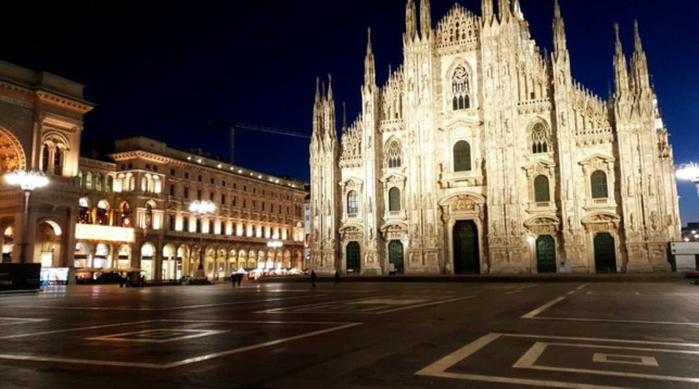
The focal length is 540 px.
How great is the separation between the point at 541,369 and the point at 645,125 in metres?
41.3

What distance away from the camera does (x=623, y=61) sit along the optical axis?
140 feet

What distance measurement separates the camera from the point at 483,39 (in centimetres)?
4722

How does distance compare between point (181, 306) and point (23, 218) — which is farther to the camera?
point (23, 218)

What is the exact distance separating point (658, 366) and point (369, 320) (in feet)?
21.3

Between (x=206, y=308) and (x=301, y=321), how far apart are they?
19.2 feet

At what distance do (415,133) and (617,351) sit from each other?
41.7m

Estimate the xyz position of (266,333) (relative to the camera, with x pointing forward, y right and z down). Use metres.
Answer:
(9.91, -1.52, 2.53)

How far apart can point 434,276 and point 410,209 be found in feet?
27.5

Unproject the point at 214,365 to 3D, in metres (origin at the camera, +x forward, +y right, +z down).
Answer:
(6.66, -1.66, 2.10)

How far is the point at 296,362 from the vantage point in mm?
6895

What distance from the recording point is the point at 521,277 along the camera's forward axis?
38.9 m

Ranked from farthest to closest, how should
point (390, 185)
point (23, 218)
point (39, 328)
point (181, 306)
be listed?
point (390, 185) > point (23, 218) > point (181, 306) > point (39, 328)

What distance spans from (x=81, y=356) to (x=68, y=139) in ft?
151

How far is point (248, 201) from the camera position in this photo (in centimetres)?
7906

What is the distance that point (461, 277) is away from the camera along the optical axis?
4003 cm

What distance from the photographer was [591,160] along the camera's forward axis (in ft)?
143

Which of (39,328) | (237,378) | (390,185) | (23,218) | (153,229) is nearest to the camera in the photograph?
(237,378)

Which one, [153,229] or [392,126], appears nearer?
[392,126]

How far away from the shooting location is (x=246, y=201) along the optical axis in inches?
3103

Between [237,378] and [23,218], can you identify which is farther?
[23,218]

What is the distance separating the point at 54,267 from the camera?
45.0 m

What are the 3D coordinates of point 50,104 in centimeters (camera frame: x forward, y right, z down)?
(4622, -2550, -763)
